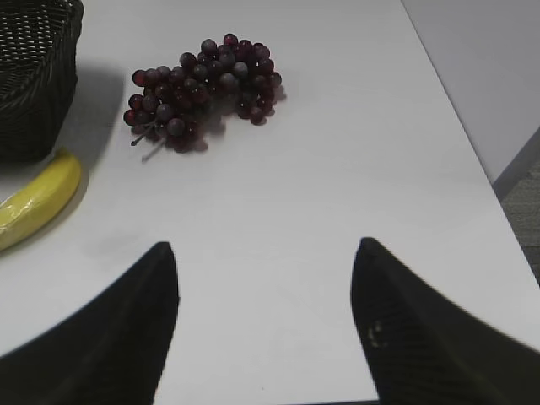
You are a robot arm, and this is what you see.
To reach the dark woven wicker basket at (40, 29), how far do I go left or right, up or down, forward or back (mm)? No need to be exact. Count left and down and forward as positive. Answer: 230, -42, 371
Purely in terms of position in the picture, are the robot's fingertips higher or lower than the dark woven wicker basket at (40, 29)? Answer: lower
